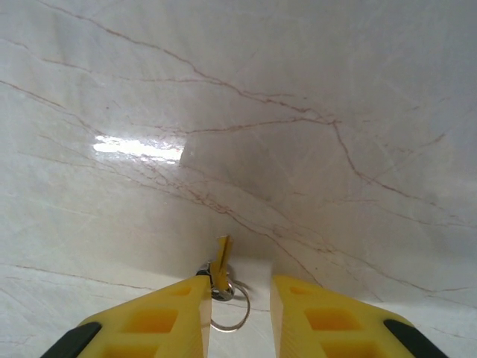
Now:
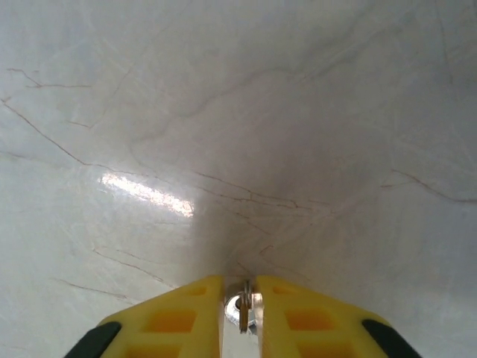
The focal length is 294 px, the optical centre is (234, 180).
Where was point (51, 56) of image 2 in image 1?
out of view
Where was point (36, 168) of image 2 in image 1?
out of view
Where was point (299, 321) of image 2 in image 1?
on the gripper
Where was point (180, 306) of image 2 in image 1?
on the gripper
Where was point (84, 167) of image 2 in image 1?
out of view
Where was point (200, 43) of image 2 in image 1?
out of view
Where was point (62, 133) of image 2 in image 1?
out of view
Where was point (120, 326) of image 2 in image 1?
on the gripper
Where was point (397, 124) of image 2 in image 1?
out of view
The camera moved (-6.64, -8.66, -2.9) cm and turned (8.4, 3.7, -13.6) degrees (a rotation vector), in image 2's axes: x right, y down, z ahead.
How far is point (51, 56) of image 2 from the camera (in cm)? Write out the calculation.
Match in image 1: out of view, so can't triangulate
Depth ≈ 8.2 cm
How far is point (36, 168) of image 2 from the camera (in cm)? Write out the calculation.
Match in image 1: out of view, so can't triangulate
Depth ≈ 9.5 cm
